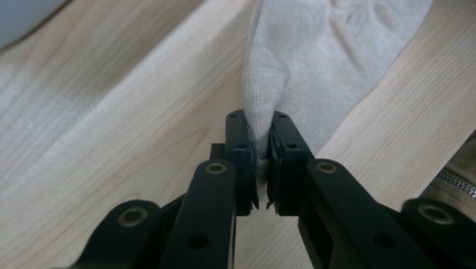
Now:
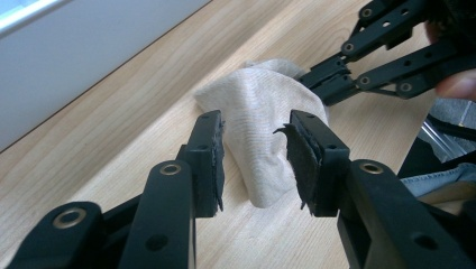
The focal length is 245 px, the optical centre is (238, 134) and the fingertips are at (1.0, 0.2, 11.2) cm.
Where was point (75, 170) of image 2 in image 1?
[133, 41]
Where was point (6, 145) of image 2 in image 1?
[58, 5]
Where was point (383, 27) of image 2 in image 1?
out of view
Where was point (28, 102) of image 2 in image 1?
out of view
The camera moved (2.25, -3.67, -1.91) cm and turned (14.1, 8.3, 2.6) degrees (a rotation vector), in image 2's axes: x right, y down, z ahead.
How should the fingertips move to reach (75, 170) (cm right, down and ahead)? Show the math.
Match in image 1: (133, 41)
Lens distortion: small
Corrected for the turn = (133, 41) rotated by (-14.1, -8.3, -2.6) degrees = (93, 107)
Parallax in y = 107 - 170 = -63 px
Pixels from centre = 107 - 134 = -27 px
Depth = (focal length × move down - pixels from centre × move ahead) / parallax = (245 × (-3.67) - (-27) × (-1.91)) / (-63) = (-899.15 - 51.57) / (-63) = -950.72 / (-63) = 15.1 cm
Right of the camera = (x - centre x) × depth / focal length = (75 - 238) × 15.1 / 245 = -10.0 cm
Down from the camera = (y - centre y) × depth / focal length = (170 - 134) × 15.1 / 245 = 2.2 cm
Offset = (right, down, depth) - fingertips = (-10.0, 2.2, 15.1) - (1.0, 0.2, 11.2) = (-11.0, 2.0, 3.9) cm
Between the fingers? no
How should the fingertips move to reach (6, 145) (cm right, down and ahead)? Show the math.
Match in image 1: (58, 5)
Lens distortion: small
Corrected for the turn = (58, 5) rotated by (-14.1, -8.3, -2.6) degrees = (13, 73)
Parallax in y = 73 - 145 = -72 px
Pixels from centre = 73 - 134 = -61 px
Depth = (focal length × move down - pixels from centre × move ahead) / parallax = (245 × (-3.67) - (-61) × (-1.91)) / (-72) = (-899.15 - 116.51) / (-72) = -1015.66 / (-72) = 14.1 cm
Right of the camera ≈ -13.5 cm
Down from the camera ≈ 0.6 cm
Offset = (right, down, depth) - fingertips = (-13.5, 0.6, 14.1) - (1.0, 0.2, 11.2) = (-14.5, 0.4, 2.9) cm
Between the fingers? no
